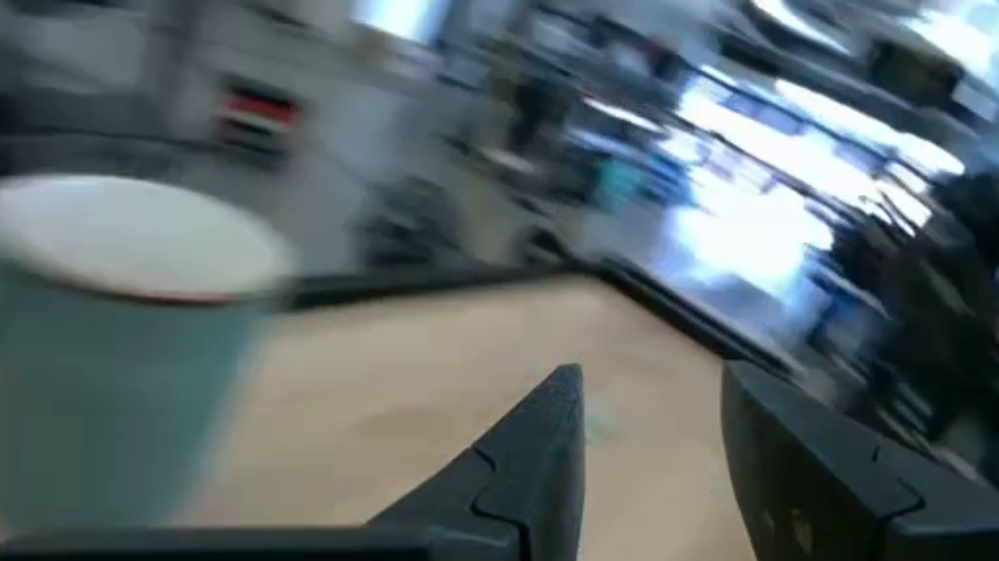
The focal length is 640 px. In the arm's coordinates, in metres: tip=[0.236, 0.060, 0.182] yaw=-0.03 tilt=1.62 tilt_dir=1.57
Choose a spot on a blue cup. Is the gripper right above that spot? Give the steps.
Blue cup: pixel (118, 345)
Where the gripper would land: below the image
Error right in the image: about -0.135 m
Error up in the image: about 0.093 m
Image right, in the arm's axes = (cos(yaw), sin(yaw)) = (cos(-0.03), sin(-0.03)) = (1.000, -0.030)
Image up, in the arm's axes = (-sin(yaw), cos(yaw)) = (0.030, 1.000)
Move = error right * image right + error up * image up = -0.135 * (1.000, -0.030) + 0.093 * (0.030, 1.000) = (-0.132, 0.097) m
Target = tip + move = (0.236, 0.060) + (-0.132, 0.097) = (0.104, 0.157) m
Distance to move = sqrt((-0.132)^2 + 0.097^2) = 0.164 m
Lined up (within 0.02 m)? 0.164 >= 0.02, so no
